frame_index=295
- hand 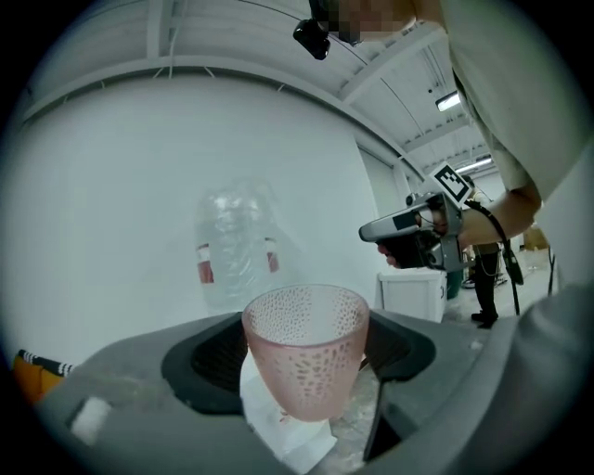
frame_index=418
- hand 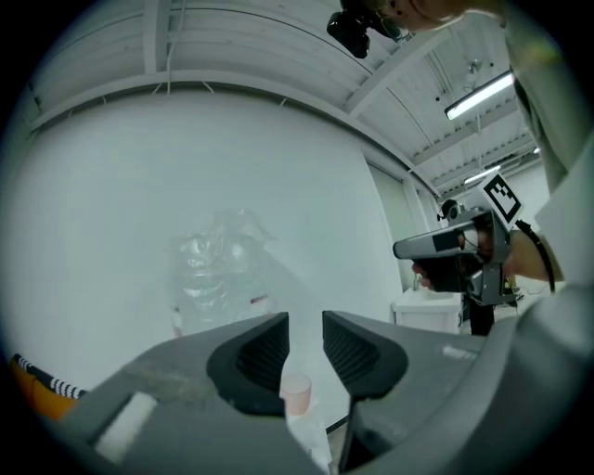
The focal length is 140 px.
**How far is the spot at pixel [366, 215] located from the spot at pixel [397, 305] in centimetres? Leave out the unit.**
76.5

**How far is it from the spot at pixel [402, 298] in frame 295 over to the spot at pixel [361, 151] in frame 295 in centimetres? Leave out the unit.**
192.9

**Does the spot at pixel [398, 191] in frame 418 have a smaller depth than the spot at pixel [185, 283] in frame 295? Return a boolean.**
False

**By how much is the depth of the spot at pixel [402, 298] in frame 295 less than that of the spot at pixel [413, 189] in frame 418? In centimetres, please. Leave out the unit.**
105.1

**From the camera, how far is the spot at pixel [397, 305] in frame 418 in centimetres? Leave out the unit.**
89.8

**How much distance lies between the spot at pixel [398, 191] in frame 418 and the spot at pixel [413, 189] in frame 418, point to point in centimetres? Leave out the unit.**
43.8

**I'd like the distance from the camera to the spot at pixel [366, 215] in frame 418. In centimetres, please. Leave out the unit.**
106.1

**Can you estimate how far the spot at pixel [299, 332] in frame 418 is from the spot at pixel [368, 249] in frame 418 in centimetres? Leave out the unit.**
72.9

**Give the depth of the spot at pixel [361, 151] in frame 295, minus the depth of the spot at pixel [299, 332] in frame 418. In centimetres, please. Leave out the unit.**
113.1

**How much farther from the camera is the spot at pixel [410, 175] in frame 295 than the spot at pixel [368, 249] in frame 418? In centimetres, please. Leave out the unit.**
163.7

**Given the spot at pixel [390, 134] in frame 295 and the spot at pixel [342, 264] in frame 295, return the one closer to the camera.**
spot at pixel [342, 264] in frame 295

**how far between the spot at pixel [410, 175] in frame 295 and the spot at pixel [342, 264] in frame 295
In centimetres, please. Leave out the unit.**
331.5

